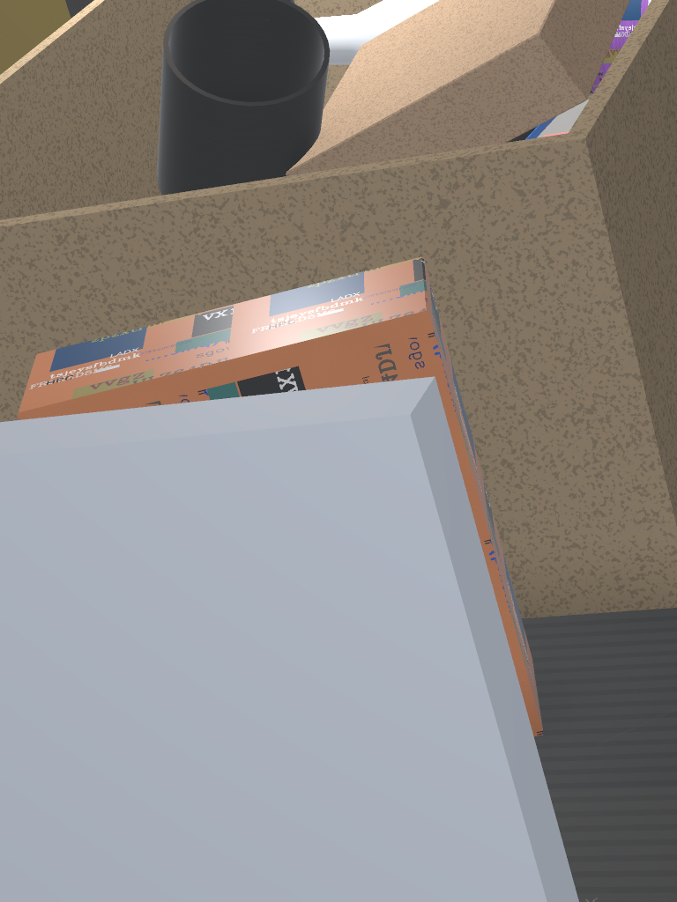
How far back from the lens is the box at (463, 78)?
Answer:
roughly 1.234 meters
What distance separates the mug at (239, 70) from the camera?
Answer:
roughly 1.353 meters
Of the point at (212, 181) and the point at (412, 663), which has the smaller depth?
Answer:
the point at (412, 663)
